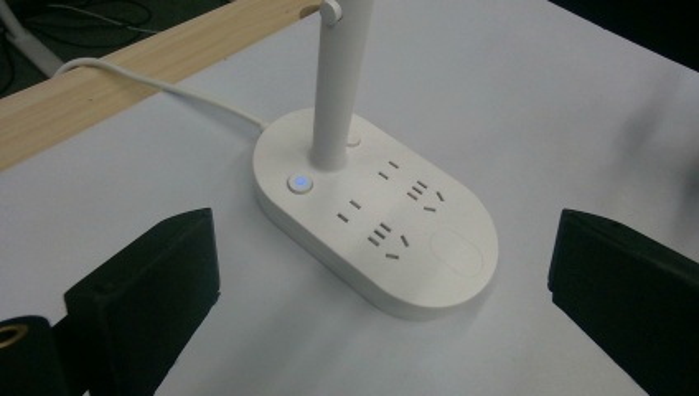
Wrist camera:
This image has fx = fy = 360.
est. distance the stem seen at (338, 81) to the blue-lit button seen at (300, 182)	3 in
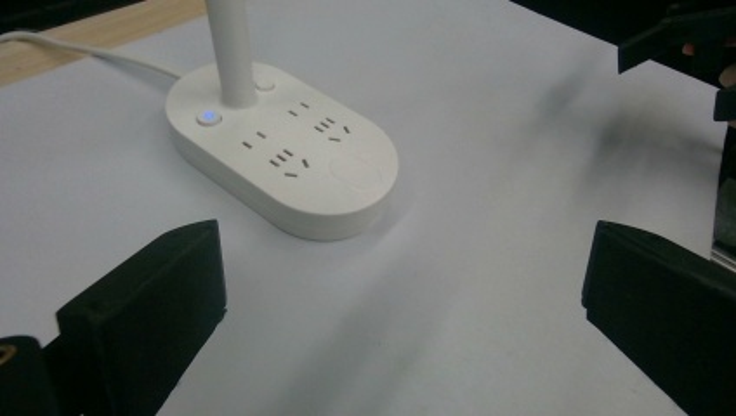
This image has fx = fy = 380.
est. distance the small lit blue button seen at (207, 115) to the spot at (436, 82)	9 in
